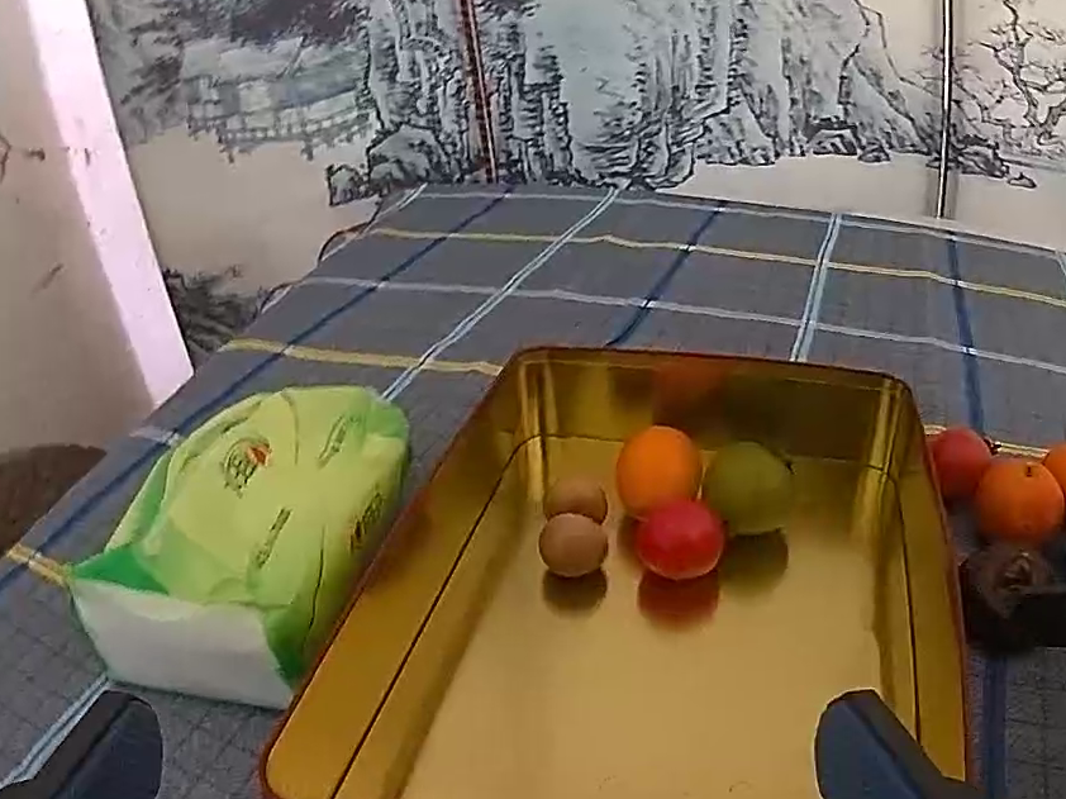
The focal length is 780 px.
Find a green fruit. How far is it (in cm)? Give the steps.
Position in the image: (745, 476)
Edge pixels: (748, 442), (748, 534)
Apparent size = 534 - 442 = 92 px
Physical size ~ 3.6 cm
Depth = focal length * physical size / apparent size = 780 * 3.6 / 92 = 30.5 cm
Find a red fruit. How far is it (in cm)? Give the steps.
Position in the image: (681, 540)
Edge pixels: (636, 539), (724, 539)
Apparent size = 724 - 636 = 88 px
Physical size ~ 3.3 cm
Depth = focal length * physical size / apparent size = 780 * 3.3 / 88 = 29.2 cm
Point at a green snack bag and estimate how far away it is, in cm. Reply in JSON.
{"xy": [231, 562], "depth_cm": 24.2}
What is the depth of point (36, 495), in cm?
84.4
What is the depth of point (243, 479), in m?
0.28
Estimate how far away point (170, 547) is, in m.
0.24
